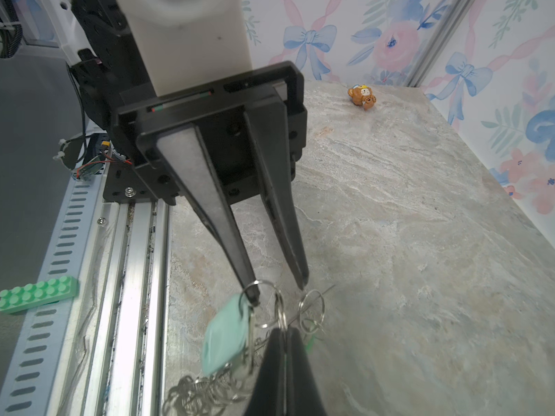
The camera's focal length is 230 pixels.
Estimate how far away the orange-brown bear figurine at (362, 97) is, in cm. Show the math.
Physical size ≈ 6.4 cm
Endpoints: (355, 85), (369, 108)
Size in the image = √((369 - 355)² + (108 - 85)²) = 27 px
Distance = focal length · physical size / size in the image = 230 · 6.4 / 27 = 54.5 cm
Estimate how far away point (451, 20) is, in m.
0.64
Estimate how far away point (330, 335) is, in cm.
30.1
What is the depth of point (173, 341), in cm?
26.5
